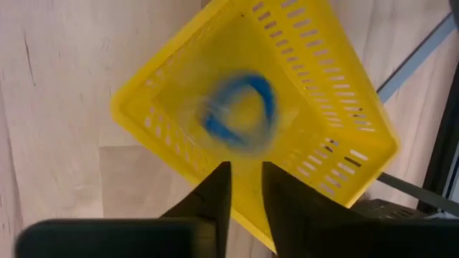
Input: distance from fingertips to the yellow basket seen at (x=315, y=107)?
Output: 108mm
